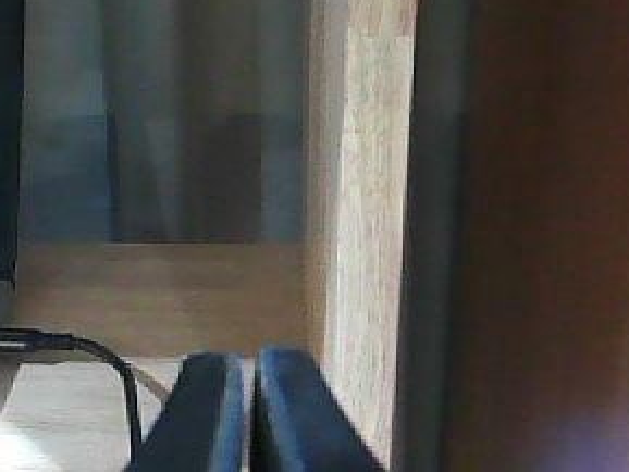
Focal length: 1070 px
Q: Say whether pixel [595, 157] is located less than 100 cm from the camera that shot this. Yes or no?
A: yes
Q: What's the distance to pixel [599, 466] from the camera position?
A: 52.9 cm
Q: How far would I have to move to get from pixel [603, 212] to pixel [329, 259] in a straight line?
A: 22.7 cm
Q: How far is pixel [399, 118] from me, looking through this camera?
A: 27.4 cm
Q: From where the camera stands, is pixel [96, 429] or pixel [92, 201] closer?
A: pixel [96, 429]
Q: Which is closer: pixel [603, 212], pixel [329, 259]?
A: pixel [329, 259]
